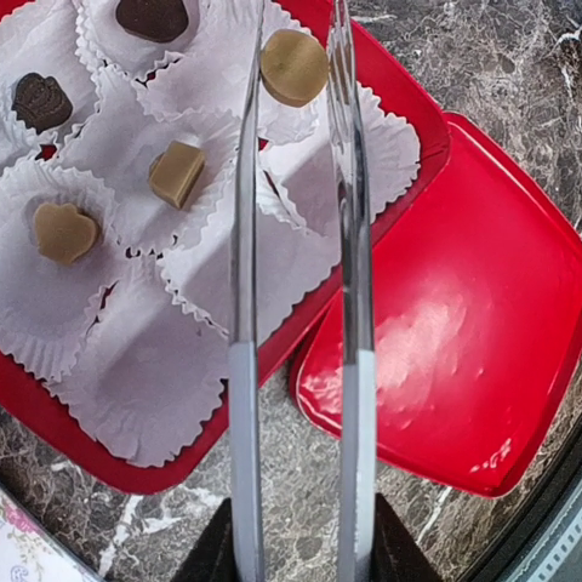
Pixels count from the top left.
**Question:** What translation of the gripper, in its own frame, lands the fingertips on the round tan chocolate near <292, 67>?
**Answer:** 0.3 centimeters to the left, 10.3 centimeters up, 7.2 centimeters forward

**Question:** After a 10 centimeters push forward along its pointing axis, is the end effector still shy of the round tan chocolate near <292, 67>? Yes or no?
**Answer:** no

